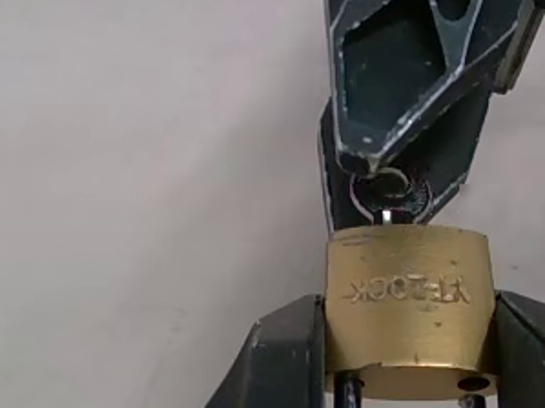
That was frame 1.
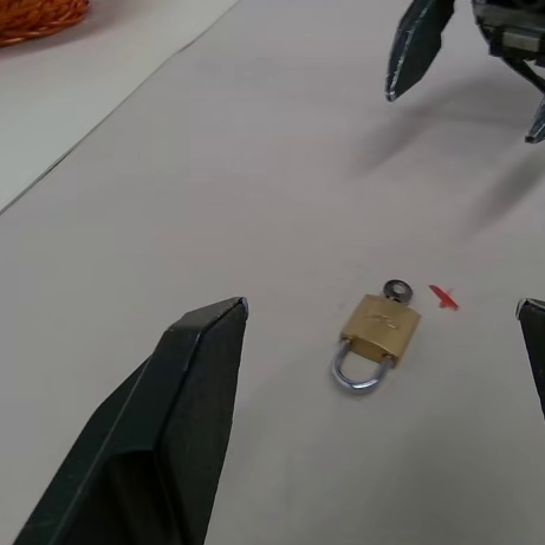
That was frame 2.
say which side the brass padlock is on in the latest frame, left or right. Right
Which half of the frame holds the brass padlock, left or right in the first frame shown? Right
